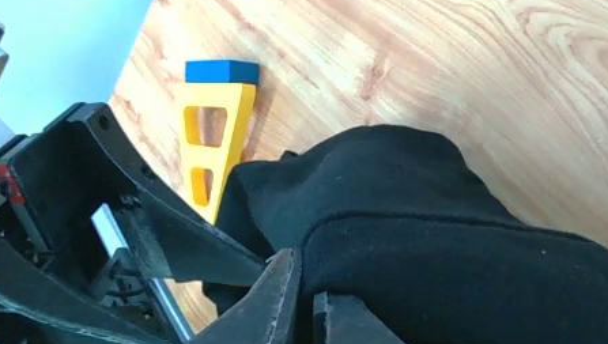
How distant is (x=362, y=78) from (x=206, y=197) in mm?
185

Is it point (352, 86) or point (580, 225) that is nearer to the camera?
point (580, 225)

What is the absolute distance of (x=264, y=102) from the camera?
1.632ft

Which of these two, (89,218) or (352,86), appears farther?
(352,86)

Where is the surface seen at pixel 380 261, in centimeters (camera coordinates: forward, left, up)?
(12.3, -1.6, -1.9)

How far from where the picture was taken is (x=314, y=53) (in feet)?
1.51

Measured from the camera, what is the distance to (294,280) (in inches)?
4.64

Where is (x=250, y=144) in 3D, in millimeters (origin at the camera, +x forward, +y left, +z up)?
(505, 45, 23)

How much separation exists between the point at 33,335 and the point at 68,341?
0.01m

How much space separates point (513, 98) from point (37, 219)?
261 millimetres

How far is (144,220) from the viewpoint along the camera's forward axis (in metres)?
0.30

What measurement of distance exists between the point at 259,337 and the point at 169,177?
516 millimetres

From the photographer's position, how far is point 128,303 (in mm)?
579

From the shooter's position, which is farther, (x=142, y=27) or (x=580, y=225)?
(x=142, y=27)

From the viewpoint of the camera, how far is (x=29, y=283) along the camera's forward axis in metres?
0.22

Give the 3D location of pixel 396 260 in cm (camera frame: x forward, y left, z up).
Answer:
(12.5, -2.0, -1.9)

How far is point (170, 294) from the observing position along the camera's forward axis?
57.5 centimetres

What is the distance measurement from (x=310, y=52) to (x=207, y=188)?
0.502ft

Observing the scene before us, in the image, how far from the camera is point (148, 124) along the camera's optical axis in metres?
0.63

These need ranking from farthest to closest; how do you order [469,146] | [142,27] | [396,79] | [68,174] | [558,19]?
1. [142,27]
2. [396,79]
3. [469,146]
4. [558,19]
5. [68,174]

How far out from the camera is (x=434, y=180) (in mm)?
315

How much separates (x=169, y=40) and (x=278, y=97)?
0.19 m

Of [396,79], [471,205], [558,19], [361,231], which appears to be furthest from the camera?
[396,79]
